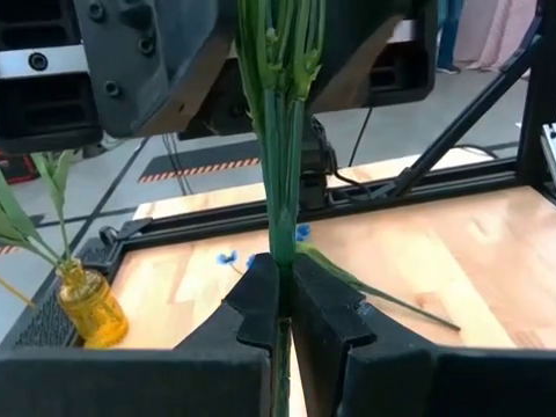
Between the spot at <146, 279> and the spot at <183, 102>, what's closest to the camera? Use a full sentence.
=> Comparing how far the spot at <146, 279> and the spot at <183, 102> are from the camera, the nearer is the spot at <183, 102>.
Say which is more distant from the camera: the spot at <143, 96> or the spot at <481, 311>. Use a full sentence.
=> Of the pair the spot at <143, 96> and the spot at <481, 311>, the one farther out is the spot at <481, 311>.
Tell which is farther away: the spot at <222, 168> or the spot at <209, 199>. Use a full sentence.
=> Between the spot at <209, 199> and the spot at <222, 168>, the one that lies farther from the camera is the spot at <222, 168>.
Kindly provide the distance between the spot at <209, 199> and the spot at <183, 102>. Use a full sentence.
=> distance from the spot at <209, 199> to the spot at <183, 102> is roughly 71.0 centimeters
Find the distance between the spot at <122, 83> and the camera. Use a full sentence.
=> Looking through the camera, the spot at <122, 83> is about 12.3 centimeters away.
